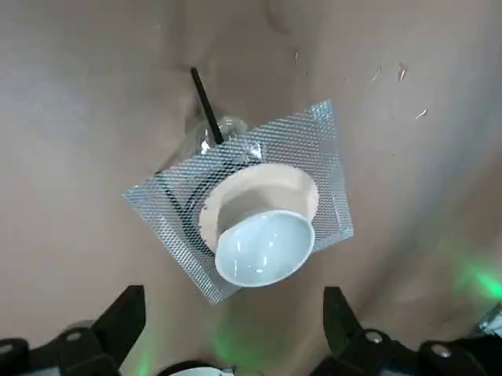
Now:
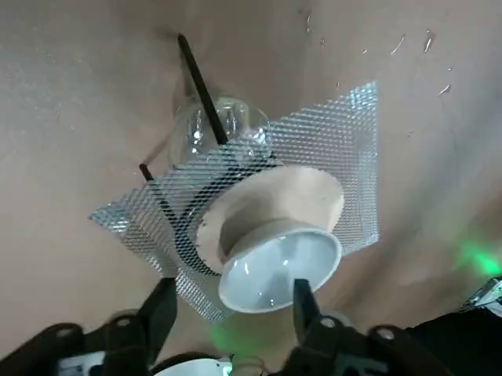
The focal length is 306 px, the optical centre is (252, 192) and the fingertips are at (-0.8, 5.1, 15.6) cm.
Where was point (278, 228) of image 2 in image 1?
[262, 210]
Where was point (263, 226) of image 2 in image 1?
[250, 210]
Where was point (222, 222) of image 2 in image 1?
[219, 207]
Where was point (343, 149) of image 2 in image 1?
[312, 151]
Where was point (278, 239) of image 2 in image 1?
[261, 219]
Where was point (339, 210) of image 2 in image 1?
[314, 203]
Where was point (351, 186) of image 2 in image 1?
[323, 184]
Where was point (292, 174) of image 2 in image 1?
[273, 169]
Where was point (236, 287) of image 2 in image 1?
[229, 261]
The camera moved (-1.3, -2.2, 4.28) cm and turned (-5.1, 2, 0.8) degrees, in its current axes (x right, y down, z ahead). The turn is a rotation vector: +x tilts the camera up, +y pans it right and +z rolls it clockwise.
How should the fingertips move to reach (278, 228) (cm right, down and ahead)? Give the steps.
In image 1: (262, 210)
Lens distortion: small
Without the rotation = (262, 210) rotated by (5.1, -2, -0.8) degrees = (251, 183)
Parallax in y = 183 − 228 = -45 px
Pixels from centre = 183 − 192 = -9 px
Depth = (focal length × move down − pixels from centre × move ahead) / parallax = (306 × (-2.2) − (-9) × 4.28) / (-45) = (-673.2 − (-38.52)) / (-45) = -634.68 / (-45) = 14.1 cm
Right of the camera = (x − centre x) × depth / focal length = (278 − 252) × 14.1 / 306 = 1.2 cm
Down from the camera = (y − centre y) × depth / focal length = (228 − 192) × 14.1 / 306 = 1.7 cm
Offset = (right, down, depth) − fingertips = (1.2, 1.7, 14.1) − (-0.8, 5.1, 15.6) = (2.0, -3.4, -1.5) cm
Is that point where the fingertips would close? no
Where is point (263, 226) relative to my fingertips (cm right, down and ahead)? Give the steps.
In image 1: (250, 210)
Lens distortion: small
Without the rotation = (250, 210) rotated by (5.1, -2, -0.8) degrees = (239, 183)
Parallax in y = 183 − 226 = -43 px
Pixels from centre = 183 − 192 = -9 px
Depth = (focal length × move down − pixels from centre × move ahead) / parallax = (306 × (-2.2) − (-9) × 4.28) / (-43) = (-673.2 − (-38.52)) / (-43) = -634.68 / (-43) = 14.8 cm
Right of the camera = (x − centre x) × depth / focal length = (263 − 252) × 14.8 / 306 = 0.5 cm
Down from the camera = (y − centre y) × depth / focal length = (226 − 192) × 14.8 / 306 = 1.6 cm
Offset = (right, down, depth) − fingertips = (0.5, 1.6, 14.8) − (-0.8, 5.1, 15.6) = (1.3, -3.5, -0.8) cm
Is that point where the fingertips would close? no
